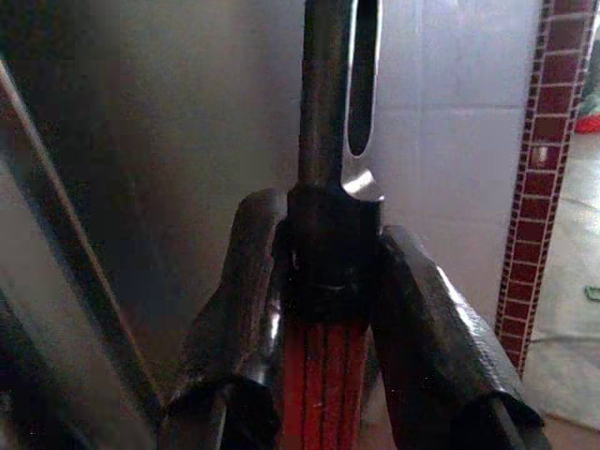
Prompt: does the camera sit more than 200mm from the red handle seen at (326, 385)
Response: no

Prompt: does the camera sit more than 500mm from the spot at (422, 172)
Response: yes

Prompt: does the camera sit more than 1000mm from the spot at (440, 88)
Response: no

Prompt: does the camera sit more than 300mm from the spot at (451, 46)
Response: yes

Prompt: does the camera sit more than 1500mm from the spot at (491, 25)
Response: no

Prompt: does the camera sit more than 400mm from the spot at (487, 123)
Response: yes

